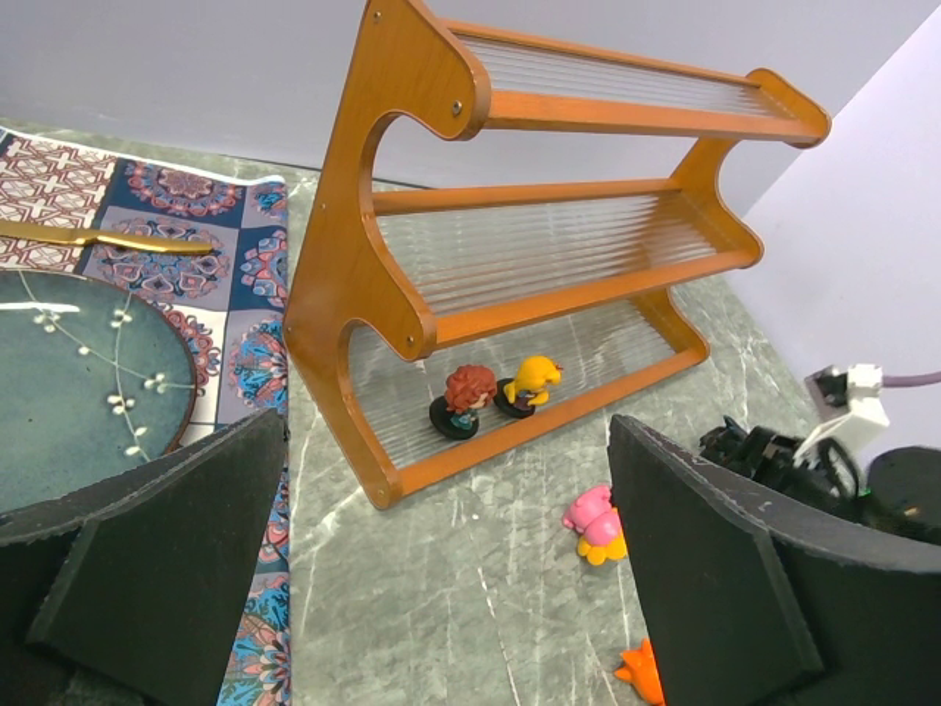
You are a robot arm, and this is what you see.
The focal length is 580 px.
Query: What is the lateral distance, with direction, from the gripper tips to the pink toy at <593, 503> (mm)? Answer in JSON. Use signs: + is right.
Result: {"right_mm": 111}
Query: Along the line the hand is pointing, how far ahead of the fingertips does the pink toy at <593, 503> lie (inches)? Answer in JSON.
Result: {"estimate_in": 5.4}
